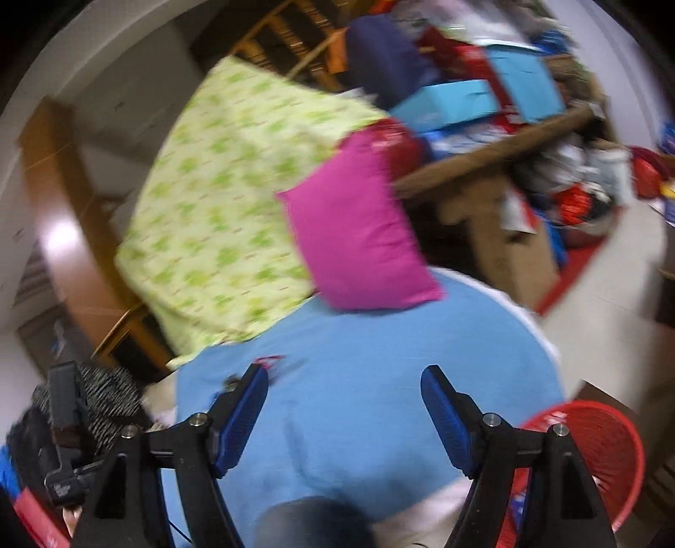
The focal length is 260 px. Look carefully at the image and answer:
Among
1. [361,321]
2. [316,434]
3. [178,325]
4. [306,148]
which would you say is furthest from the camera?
[178,325]

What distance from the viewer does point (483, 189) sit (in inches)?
21.97

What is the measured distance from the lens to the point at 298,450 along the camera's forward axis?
374 millimetres

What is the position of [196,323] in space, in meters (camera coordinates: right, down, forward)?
(-0.761, 0.135, 1.203)

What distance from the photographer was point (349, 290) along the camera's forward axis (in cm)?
59.2

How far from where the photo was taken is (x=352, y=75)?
645 millimetres

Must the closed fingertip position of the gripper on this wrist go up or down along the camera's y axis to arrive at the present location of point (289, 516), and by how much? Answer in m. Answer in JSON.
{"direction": "down", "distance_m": 0.223}

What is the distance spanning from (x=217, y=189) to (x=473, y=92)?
1155 millimetres

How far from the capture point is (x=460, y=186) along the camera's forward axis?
0.543 meters

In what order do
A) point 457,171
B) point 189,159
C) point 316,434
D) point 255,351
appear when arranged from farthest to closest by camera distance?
point 189,159 > point 255,351 > point 457,171 > point 316,434

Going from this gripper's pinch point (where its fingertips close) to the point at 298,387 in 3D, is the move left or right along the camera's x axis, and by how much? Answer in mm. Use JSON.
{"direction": "left", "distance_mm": 93}

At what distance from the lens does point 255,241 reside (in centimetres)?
118.0

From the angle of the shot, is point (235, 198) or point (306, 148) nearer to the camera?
point (306, 148)

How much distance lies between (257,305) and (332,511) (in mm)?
966

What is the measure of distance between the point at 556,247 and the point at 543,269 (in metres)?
0.140

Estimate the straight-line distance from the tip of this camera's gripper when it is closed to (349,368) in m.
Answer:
0.384

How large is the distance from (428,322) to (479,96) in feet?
2.033

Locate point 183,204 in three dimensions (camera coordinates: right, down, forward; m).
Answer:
(-0.805, -0.475, 1.082)

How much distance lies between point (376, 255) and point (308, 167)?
48.8cm

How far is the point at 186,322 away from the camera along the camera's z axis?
3.923 feet

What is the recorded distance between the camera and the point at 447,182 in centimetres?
53.3

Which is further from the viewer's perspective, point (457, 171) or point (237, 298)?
point (237, 298)

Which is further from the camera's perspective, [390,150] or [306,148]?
[306,148]

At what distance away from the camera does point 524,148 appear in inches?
20.47

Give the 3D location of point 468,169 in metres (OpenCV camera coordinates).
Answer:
(0.297, -0.301, 0.502)

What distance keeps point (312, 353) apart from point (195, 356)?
630mm

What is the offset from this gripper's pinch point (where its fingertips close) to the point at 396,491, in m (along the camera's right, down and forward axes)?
(0.072, 0.222, 0.139)
